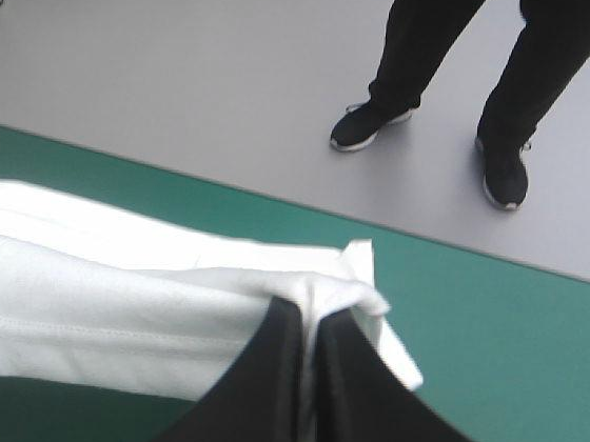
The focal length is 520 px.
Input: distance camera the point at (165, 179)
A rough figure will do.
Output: ~41cm
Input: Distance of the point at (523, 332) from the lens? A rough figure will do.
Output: ~34cm
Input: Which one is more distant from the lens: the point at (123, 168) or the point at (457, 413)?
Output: the point at (123, 168)
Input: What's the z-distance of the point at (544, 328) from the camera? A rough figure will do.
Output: ~34cm
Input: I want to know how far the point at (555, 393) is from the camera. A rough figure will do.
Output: ~32cm
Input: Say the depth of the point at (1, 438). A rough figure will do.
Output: ~33cm
